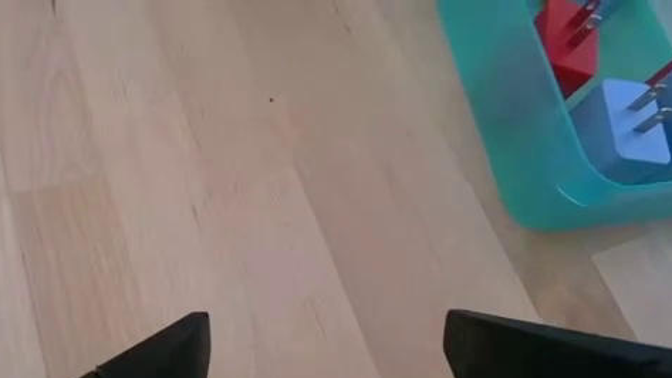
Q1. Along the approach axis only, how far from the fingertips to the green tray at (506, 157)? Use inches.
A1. 6.2 inches

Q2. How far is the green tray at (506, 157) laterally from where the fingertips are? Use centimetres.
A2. right 10.6 centimetres

